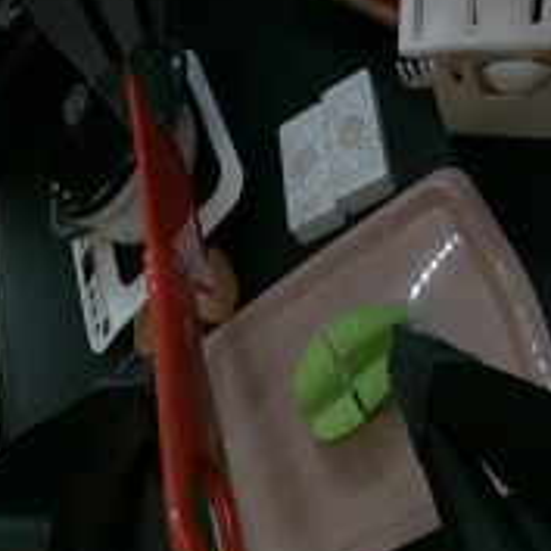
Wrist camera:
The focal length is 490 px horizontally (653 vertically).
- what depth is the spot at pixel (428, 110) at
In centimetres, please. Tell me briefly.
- Around 30.0 centimetres.
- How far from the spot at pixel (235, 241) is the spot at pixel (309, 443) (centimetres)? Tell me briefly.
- Straight line: 12.0 centimetres.
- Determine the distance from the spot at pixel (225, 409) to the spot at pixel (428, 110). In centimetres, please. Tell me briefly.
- approx 18.7 centimetres
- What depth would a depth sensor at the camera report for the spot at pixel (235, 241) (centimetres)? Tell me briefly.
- 34.3 centimetres.
